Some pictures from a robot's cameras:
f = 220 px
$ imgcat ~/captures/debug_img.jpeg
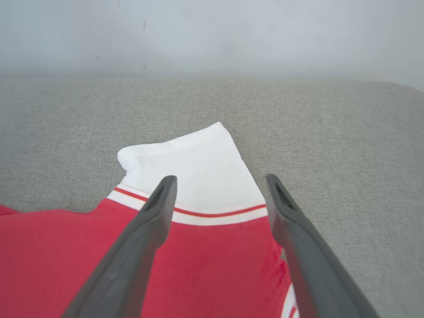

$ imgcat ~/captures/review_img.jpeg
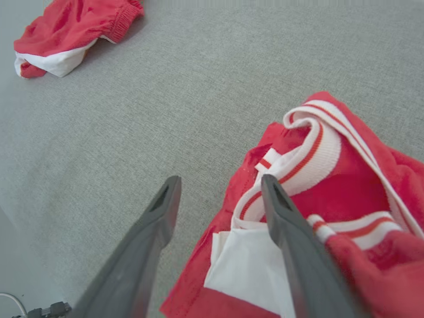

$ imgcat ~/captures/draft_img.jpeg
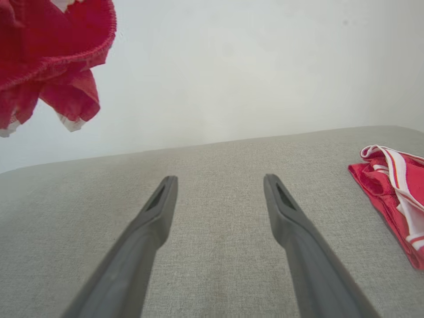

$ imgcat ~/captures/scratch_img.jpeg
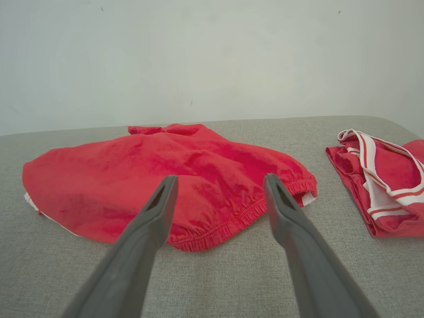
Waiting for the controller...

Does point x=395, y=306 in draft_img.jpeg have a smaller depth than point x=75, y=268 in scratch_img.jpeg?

yes

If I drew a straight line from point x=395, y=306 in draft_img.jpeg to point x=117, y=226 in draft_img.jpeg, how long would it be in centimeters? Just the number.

29.4

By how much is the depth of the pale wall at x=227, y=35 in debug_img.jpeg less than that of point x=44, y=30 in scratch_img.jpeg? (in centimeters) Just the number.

19.0

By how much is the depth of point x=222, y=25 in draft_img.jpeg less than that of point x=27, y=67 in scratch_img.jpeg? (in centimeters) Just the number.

11.7

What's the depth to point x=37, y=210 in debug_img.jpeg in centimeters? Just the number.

22.4

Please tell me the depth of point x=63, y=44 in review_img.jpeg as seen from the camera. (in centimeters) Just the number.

28.6

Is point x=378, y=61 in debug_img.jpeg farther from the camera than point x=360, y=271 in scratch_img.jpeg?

yes

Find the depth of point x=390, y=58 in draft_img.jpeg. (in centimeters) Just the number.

50.1

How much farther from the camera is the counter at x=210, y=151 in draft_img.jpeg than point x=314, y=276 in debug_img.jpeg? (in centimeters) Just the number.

37.7

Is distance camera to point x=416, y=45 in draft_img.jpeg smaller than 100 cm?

yes

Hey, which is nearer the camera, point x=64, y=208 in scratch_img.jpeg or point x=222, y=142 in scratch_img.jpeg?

point x=64, y=208 in scratch_img.jpeg

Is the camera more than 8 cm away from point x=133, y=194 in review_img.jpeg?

yes

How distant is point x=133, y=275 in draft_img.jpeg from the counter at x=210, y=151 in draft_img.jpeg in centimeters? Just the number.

37.7

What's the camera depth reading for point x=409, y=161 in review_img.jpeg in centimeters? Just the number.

12.4

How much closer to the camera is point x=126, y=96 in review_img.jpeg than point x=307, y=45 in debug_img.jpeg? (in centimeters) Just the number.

15.6

